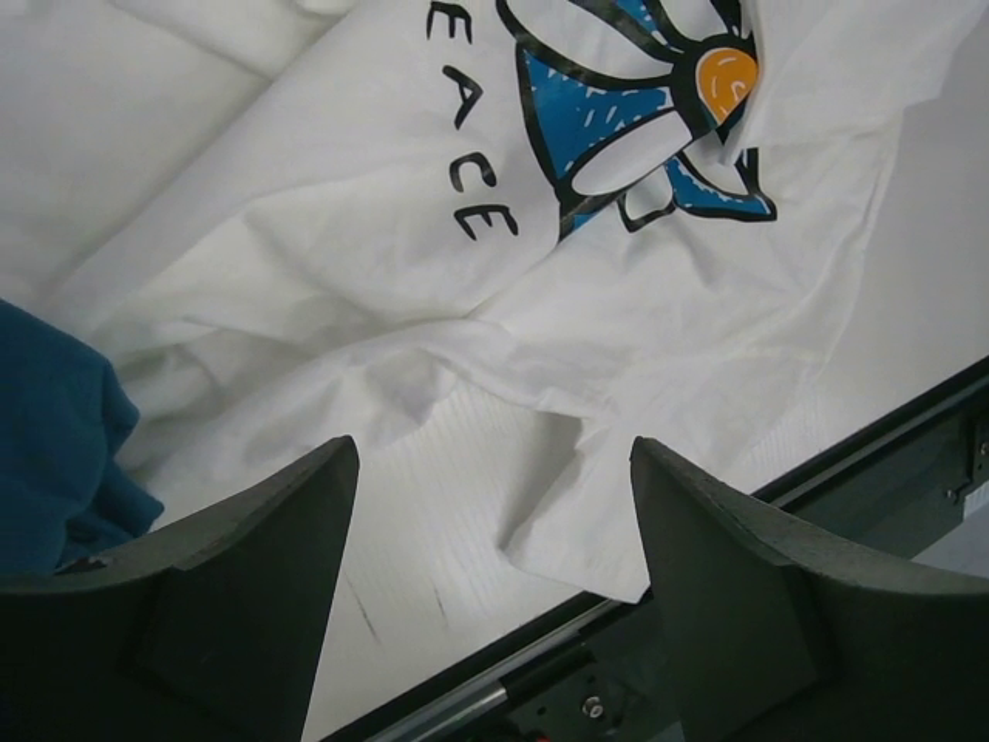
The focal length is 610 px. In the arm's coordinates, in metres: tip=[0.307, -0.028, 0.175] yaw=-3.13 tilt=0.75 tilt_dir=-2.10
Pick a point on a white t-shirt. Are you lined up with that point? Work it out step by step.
White t-shirt: pixel (359, 254)
Where the gripper would land if lowered straight down: (368, 351)
Error right in the picture ≈ 0.001 m
Error up in the picture ≈ 0.041 m
Picture right, in the arm's axes = (cos(yaw), sin(yaw)) = (cos(-3.13), sin(-3.13)) = (-1.000, -0.012)
Picture up, in the arm's axes = (-sin(yaw), cos(yaw)) = (0.012, -1.000)
Move = error right * picture right + error up * picture up = 0.001 * (-1.000, -0.012) + 0.041 * (0.012, -1.000) = (-0.001, -0.041) m
Target = tip + move = (0.307, -0.028) + (-0.001, -0.041) = (0.306, -0.069) m
Distance to move = sqrt((-0.001)^2 + (-0.041)^2) = 0.041 m
Lined up (within 0.02 m)? 0.041 >= 0.02, so no
